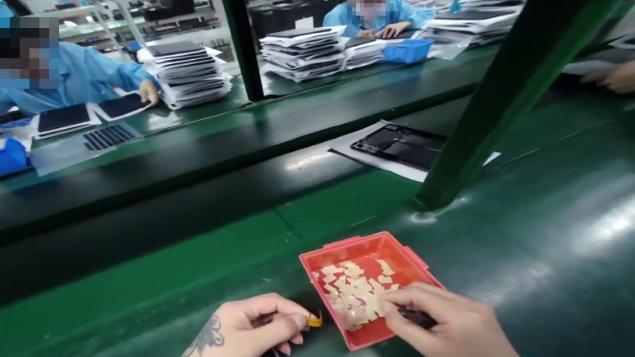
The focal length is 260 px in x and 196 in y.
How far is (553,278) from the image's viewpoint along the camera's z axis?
1.165 feet

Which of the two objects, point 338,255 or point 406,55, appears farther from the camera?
point 406,55

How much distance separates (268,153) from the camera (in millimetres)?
618

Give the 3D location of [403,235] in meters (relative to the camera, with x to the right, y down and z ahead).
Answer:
(0.131, 0.118, 0.412)

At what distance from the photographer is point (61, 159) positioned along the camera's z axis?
2.141 feet

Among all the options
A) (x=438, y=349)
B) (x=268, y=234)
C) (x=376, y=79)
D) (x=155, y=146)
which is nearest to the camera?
(x=438, y=349)

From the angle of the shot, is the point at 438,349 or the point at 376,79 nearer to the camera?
the point at 438,349

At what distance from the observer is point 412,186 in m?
0.515

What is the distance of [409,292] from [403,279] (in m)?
0.131

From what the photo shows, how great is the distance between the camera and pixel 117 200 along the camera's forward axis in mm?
474

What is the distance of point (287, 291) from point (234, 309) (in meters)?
0.149

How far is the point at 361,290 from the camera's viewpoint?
0.319m

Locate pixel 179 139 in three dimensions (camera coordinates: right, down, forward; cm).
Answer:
(-45.6, -17.1, 83.7)

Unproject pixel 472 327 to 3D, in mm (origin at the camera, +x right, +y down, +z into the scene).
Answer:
(113, 144, 187)

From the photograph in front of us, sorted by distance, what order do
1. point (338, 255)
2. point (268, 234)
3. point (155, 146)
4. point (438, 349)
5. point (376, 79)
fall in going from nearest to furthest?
point (438, 349) → point (338, 255) → point (268, 234) → point (155, 146) → point (376, 79)

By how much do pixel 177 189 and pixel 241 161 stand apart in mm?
165

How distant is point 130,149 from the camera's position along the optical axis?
0.741m

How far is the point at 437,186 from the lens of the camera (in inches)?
16.61

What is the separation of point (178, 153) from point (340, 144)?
581mm

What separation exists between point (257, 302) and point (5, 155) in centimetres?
92.1

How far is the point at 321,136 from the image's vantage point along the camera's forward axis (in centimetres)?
66.6

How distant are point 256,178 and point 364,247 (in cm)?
29.5
